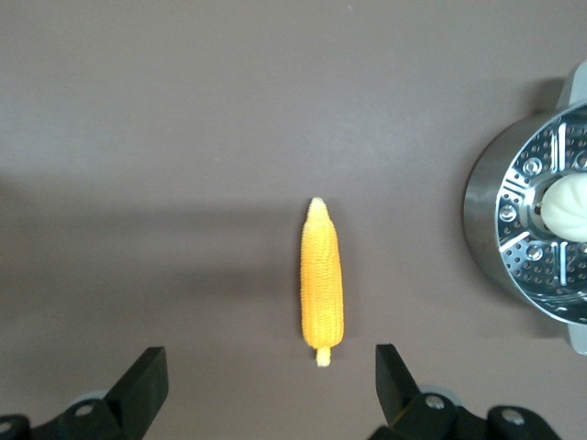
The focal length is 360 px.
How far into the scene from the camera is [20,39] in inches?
16.49

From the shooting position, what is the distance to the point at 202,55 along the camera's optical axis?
41.5 centimetres

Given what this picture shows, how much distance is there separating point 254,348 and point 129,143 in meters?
0.304

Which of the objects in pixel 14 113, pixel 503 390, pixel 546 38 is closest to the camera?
pixel 546 38

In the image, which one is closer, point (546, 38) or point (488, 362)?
point (546, 38)

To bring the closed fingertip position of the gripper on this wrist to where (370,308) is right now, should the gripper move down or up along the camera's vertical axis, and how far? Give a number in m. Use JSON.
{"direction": "down", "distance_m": 0.051}

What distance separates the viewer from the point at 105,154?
17.14 inches

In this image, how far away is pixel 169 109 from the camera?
0.425 metres

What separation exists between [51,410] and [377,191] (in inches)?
20.90

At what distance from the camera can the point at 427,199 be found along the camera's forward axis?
0.429 m

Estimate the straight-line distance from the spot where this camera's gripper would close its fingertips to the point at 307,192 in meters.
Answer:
0.288

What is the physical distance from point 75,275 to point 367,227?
0.381 meters

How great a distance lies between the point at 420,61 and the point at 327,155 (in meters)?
0.150

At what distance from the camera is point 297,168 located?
1.411 feet

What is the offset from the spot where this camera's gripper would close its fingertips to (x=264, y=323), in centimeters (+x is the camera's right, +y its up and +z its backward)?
(-2.9, -7.2, -29.6)

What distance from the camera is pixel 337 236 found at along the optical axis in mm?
441

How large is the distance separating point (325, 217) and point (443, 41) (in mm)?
243

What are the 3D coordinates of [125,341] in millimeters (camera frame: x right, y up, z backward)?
(-227, -160, -470)

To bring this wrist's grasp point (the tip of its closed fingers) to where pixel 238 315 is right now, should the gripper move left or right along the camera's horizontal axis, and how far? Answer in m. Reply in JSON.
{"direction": "left", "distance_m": 0.064}

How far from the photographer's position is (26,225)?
1.483ft

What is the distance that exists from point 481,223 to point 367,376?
0.801ft

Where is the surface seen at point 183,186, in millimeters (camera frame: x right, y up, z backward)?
(-138, 43, -438)

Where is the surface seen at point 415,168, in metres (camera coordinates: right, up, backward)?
(0.144, 0.064, -0.424)

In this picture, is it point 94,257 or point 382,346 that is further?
point 94,257

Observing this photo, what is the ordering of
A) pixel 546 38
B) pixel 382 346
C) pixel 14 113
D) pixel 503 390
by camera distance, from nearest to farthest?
pixel 382 346 → pixel 546 38 → pixel 14 113 → pixel 503 390

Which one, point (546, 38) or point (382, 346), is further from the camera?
point (546, 38)

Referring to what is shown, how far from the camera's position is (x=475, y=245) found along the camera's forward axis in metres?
0.405
